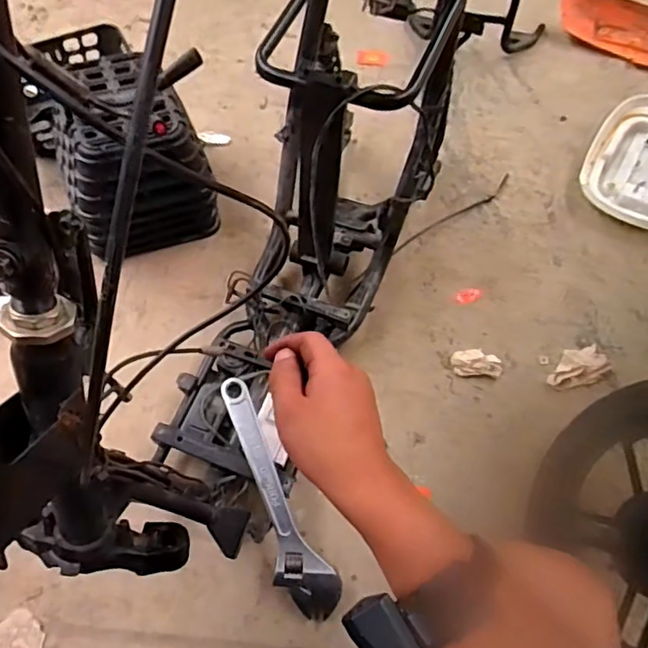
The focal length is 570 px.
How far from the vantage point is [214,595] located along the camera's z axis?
0.796m

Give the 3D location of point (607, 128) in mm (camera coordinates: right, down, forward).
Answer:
(648, -437, 1450)

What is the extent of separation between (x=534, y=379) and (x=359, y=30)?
3.397 ft

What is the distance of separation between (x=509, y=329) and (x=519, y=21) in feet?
3.421

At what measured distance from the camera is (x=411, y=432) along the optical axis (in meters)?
0.992

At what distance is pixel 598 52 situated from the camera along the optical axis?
1691 mm

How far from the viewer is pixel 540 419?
3.463 ft

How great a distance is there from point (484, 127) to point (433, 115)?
58.6 cm

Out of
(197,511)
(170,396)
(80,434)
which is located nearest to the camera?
(80,434)

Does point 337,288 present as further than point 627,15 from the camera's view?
No

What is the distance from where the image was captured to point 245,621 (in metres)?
0.788

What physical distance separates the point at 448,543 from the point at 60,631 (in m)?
0.699

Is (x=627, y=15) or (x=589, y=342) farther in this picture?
(x=627, y=15)

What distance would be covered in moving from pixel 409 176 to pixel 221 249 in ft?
1.411

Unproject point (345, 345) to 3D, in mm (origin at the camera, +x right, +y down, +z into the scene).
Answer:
(37, 48, 1087)

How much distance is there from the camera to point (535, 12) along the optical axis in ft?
5.687

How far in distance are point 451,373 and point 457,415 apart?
0.079 m

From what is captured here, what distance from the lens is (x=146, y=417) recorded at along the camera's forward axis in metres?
0.969

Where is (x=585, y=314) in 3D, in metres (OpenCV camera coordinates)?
(0.519, -0.008, 1.196)

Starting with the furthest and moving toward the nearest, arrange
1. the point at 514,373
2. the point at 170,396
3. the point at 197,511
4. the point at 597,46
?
the point at 597,46
the point at 514,373
the point at 170,396
the point at 197,511

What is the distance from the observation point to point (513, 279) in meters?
1.180

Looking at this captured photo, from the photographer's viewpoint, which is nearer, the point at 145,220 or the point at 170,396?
the point at 170,396

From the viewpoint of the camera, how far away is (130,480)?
0.498 meters
